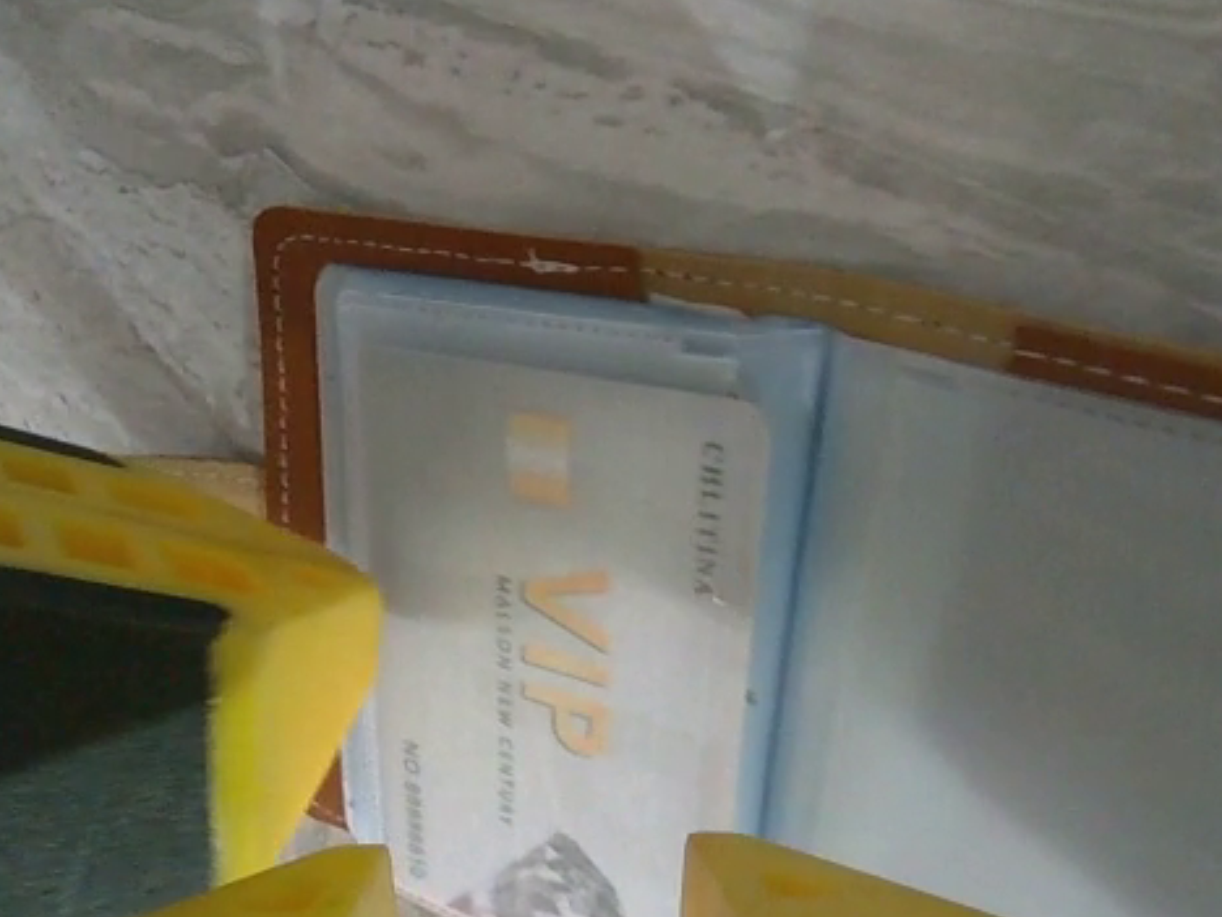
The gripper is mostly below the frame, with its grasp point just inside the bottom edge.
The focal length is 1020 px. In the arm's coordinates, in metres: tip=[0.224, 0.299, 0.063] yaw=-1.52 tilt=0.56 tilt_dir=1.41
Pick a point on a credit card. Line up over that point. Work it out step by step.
Credit card: pixel (578, 630)
Where the gripper would land: (682, 721)
Offset right in the picture ≈ -0.014 m
Offset up in the picture ≈ 0.009 m
Picture right, in the arm's axes = (cos(yaw), sin(yaw)) = (cos(-1.52), sin(-1.52)) = (0.051, -0.999)
Picture up, in the arm's axes = (-sin(yaw), cos(yaw)) = (0.999, 0.051)
Move = offset right × picture right + offset up × picture up = -0.014 × (0.051, -0.999) + 0.009 × (0.999, 0.051) = (0.008, 0.014) m
New position = tip + move = (0.224, 0.299) + (0.008, 0.014) = (0.232, 0.313) m
Length of the move = √(0.008² + 0.014²) = 0.016 m
Already lined up (within 0.02 m)? 0.016 < 0.02, so yes
